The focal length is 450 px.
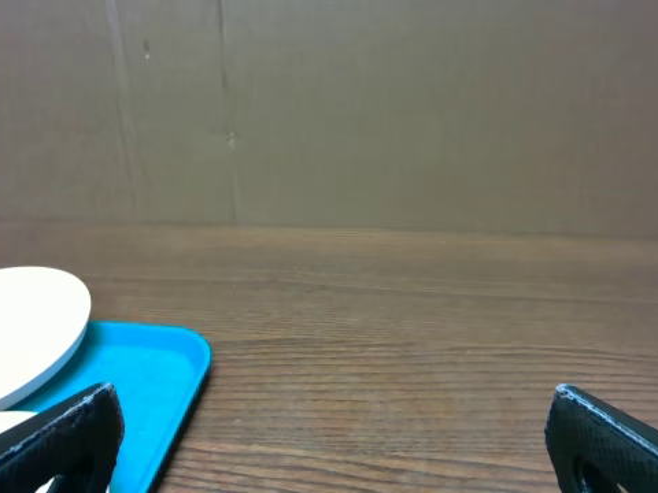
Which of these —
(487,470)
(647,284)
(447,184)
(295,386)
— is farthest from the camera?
(447,184)

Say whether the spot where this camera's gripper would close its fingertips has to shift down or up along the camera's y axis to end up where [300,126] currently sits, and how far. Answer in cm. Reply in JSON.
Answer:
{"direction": "up", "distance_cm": 18.9}

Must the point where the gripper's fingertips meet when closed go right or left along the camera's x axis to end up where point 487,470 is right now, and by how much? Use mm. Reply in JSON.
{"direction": "right", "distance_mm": 101}

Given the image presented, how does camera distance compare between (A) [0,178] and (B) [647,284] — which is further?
(A) [0,178]

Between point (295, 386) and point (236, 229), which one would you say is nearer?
point (295, 386)

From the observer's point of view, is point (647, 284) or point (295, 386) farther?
point (647, 284)

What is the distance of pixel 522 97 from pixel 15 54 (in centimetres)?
64.2

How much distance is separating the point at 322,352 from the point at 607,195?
44.1 centimetres

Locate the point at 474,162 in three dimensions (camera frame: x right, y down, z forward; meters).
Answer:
(0.188, -0.109, 0.570)

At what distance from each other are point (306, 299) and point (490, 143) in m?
0.308

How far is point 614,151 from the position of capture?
54.7 centimetres

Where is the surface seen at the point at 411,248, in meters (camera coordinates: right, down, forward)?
(0.105, 0.003, 0.565)

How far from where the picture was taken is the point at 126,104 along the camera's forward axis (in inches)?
22.93

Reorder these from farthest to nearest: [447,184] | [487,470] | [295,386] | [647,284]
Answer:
1. [447,184]
2. [647,284]
3. [295,386]
4. [487,470]

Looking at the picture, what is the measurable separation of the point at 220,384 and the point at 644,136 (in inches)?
22.17

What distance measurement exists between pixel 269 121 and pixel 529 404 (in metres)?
0.436

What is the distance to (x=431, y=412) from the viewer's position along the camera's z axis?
324mm

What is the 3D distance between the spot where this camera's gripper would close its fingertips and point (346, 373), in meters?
0.277

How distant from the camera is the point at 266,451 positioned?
0.968 feet

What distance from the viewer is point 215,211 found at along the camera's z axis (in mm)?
635

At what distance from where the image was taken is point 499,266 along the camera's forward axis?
52.3cm

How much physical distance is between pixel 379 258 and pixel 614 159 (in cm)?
32.2

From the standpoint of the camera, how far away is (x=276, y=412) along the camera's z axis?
326 mm

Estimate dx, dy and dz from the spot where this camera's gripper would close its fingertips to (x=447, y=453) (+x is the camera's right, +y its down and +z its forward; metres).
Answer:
(0.078, 0.103, 0.197)

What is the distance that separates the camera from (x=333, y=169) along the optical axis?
59.2 centimetres

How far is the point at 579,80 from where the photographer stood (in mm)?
517

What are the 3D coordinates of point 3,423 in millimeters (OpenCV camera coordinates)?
(-214, 117, 291)
